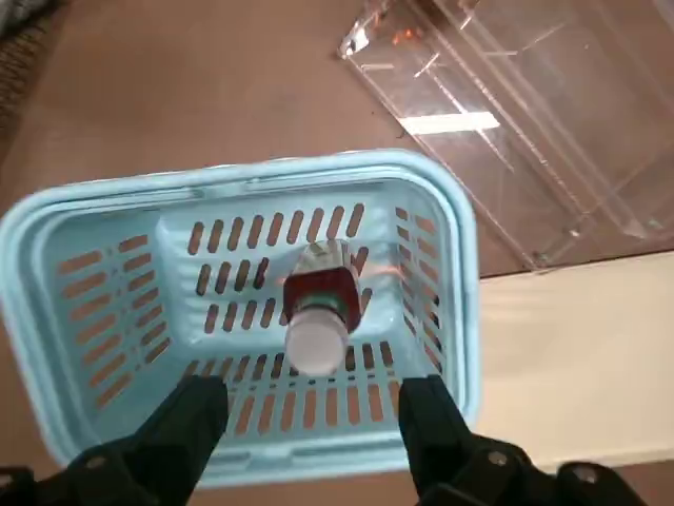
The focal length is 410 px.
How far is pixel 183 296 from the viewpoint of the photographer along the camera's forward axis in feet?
1.496

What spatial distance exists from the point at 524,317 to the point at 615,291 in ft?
0.345

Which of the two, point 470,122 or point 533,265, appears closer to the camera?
point 470,122

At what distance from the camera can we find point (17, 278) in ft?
0.889

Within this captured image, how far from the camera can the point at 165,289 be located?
446mm

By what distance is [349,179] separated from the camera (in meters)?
0.260

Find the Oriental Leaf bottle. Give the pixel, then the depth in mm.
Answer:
[319,310], 266 mm

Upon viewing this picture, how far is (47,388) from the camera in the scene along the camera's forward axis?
0.290 metres

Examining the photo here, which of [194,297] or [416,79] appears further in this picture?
[194,297]

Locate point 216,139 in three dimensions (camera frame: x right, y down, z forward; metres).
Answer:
(-0.129, -0.123, 0.424)

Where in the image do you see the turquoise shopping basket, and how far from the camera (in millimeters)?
(458, 241), 269 millimeters

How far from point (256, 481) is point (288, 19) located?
41.3 centimetres

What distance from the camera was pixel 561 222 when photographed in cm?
44.2

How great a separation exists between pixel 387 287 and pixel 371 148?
5.95 inches

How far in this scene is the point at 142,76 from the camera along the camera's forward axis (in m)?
0.409

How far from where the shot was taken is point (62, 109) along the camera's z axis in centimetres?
41.6

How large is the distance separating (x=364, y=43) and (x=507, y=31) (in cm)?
14.1

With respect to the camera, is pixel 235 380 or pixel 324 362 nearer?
pixel 324 362

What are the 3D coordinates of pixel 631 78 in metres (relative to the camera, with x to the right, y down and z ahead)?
(0.295, -0.181, 0.409)
